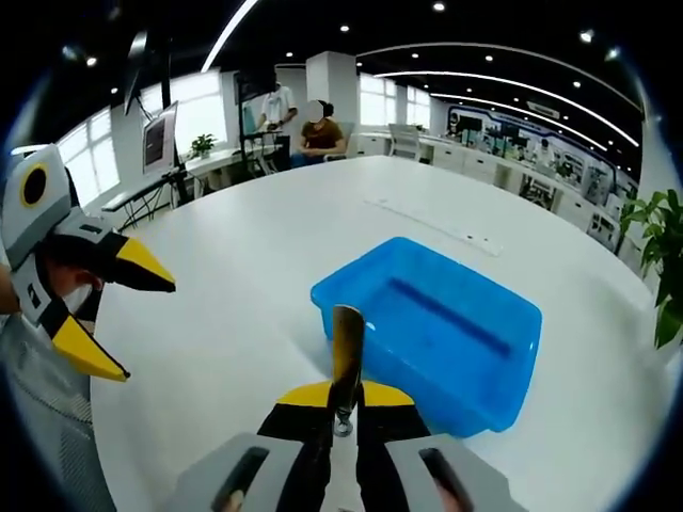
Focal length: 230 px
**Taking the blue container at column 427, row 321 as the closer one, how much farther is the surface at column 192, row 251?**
Seen from the camera, the surface at column 192, row 251 lies further off than the blue container at column 427, row 321 by about 11.7 centimeters.

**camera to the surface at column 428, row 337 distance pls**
The camera's distance to the surface at column 428, row 337 comes out to 19.1 centimeters.

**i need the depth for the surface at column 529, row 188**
From the lens, the surface at column 529, row 188 is about 266.2 centimeters away.

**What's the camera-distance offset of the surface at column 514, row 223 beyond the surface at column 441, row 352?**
The depth of the surface at column 514, row 223 exceeds that of the surface at column 441, row 352 by 23.1 centimeters.

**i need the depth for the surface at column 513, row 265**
From where the picture was taken, the surface at column 513, row 265 is about 28.1 centimeters away.

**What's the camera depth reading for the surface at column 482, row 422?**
The picture puts the surface at column 482, row 422 at a depth of 9.3 centimeters.

